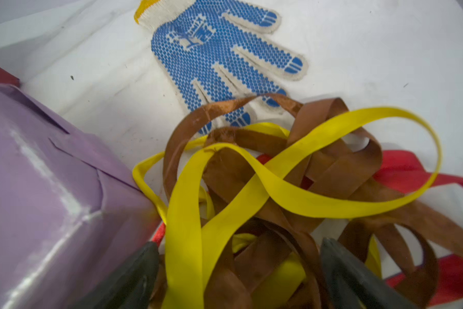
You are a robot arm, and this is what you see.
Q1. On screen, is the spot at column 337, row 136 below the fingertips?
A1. No

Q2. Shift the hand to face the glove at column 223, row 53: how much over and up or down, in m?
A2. Left 0.017 m / up 0.091 m

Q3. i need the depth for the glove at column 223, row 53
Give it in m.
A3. Approx. 0.189 m

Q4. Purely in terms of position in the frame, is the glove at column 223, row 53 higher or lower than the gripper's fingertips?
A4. Higher

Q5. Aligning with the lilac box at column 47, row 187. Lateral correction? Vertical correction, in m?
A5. Left 0.093 m / up 0.035 m

